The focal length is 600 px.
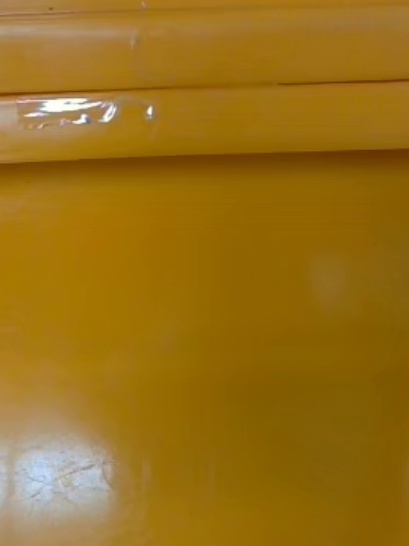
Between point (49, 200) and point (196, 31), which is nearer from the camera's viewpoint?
point (196, 31)

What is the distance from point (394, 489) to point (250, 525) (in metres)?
0.065

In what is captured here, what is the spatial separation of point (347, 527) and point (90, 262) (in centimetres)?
17.0

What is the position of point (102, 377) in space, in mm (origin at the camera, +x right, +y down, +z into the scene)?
(-40, 41, 229)

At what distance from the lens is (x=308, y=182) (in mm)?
216

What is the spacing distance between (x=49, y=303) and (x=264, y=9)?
0.122 metres

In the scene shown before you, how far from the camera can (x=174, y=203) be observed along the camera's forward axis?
0.211m

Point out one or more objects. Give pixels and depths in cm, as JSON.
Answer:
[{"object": "yellow bin", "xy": [153, 303], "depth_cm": 22.2}]

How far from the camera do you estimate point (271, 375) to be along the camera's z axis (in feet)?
0.785

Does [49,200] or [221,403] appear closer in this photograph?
[49,200]

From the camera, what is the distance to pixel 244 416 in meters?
0.244

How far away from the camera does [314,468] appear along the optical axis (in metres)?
0.257

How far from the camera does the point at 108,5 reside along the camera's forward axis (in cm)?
18.9

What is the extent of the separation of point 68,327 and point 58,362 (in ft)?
0.051

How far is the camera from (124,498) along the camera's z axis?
0.249 m

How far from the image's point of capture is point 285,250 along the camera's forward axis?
0.223 metres

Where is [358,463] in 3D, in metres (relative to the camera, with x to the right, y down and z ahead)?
(0.066, 0.083, 0.259)

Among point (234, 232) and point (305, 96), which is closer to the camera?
point (305, 96)
